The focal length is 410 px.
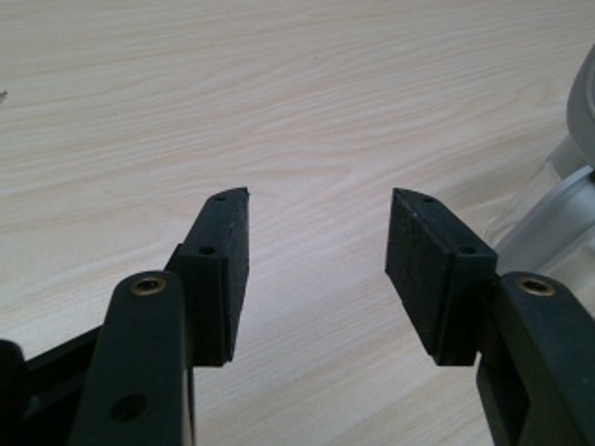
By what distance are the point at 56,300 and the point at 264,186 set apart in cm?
12.5

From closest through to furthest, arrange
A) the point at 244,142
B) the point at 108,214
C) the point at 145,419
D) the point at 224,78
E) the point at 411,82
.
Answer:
the point at 145,419, the point at 108,214, the point at 244,142, the point at 224,78, the point at 411,82

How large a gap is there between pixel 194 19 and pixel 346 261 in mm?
271

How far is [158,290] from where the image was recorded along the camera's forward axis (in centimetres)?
7.3

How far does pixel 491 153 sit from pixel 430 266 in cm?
24.9

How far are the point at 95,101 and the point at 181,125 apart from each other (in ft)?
0.206

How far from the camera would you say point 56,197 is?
0.223 m

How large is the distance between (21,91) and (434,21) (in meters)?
0.384

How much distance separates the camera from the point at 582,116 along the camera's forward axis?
0.146 m

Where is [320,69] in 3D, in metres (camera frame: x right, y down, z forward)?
(0.019, -0.127, 0.335)

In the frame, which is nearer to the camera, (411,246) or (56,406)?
(56,406)

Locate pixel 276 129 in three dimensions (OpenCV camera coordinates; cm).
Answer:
(-1.5, -6.5, 28.2)

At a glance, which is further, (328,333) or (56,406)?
(328,333)

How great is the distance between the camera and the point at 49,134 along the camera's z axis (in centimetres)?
25.1

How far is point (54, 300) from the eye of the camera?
0.614 ft

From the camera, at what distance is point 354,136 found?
0.289m

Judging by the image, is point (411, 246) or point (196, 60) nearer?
point (411, 246)

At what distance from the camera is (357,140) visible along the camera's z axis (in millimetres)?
286

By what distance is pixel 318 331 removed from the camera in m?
0.195

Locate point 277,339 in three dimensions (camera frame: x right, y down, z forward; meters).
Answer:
(-0.009, 0.055, 0.190)

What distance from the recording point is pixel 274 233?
8.96 inches

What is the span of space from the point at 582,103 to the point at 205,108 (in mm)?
222

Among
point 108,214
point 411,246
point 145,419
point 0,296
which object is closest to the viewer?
point 145,419
